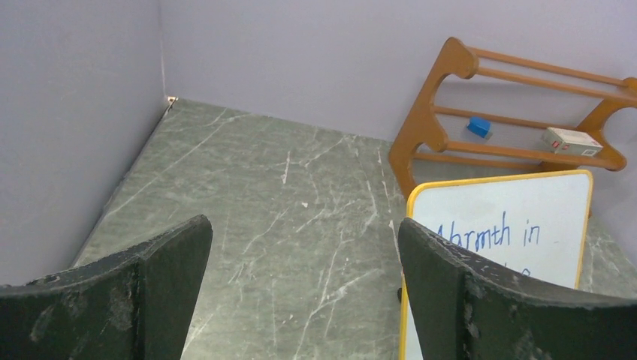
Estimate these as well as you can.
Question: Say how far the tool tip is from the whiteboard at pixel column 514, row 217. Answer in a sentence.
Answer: The Euclidean distance from the gripper fingertips to the whiteboard at pixel column 514, row 217 is 0.39 m.

